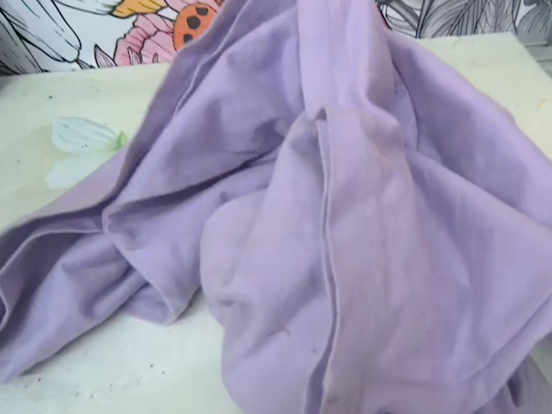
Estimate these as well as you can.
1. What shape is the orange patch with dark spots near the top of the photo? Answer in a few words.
Roughly round.
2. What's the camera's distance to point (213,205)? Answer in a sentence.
Point (213,205) lies at roughly 23 cm from the camera.
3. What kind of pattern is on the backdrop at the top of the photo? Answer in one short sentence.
It has a floral and leafy pattern with black outlines, partly coloured in.
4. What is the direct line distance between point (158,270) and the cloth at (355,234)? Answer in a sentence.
In the real scene, point (158,270) and the cloth at (355,234) are separated by 11 cm, point to point.
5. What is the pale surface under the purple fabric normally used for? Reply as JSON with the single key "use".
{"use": "putting things on"}
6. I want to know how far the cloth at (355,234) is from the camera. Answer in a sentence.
The picture puts the cloth at (355,234) at a depth of 14 cm.
